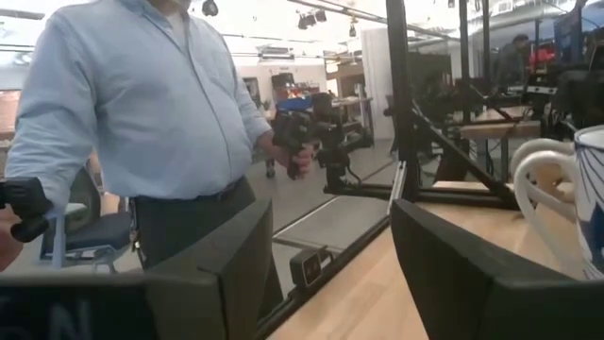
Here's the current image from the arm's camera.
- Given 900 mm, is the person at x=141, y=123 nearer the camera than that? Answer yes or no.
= Yes
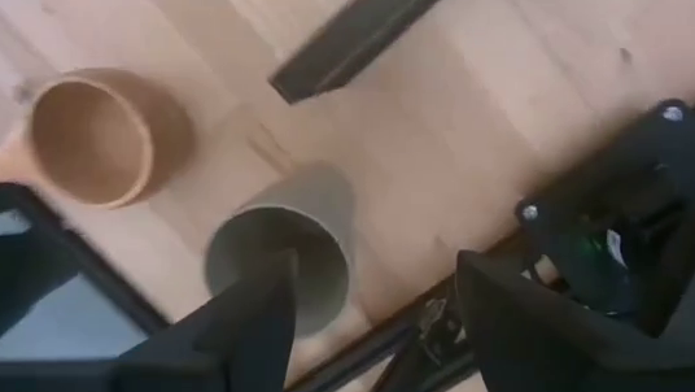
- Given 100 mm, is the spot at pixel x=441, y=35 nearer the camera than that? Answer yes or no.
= No
